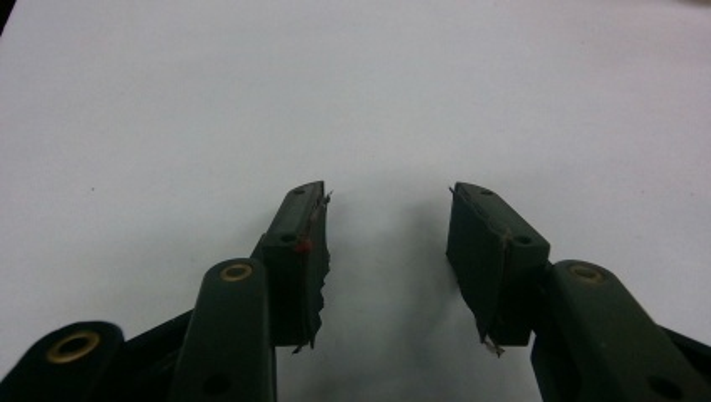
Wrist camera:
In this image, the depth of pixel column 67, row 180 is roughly 124 mm.
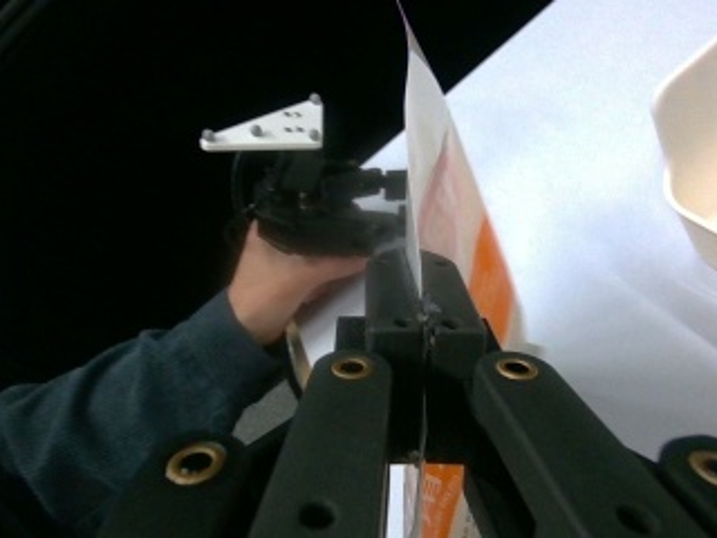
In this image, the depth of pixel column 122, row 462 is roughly 370 mm.
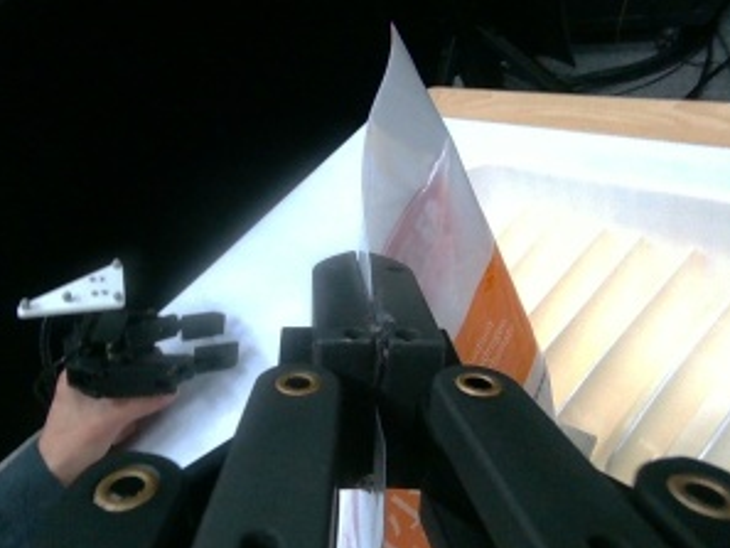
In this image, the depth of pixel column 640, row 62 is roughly 1543 mm.
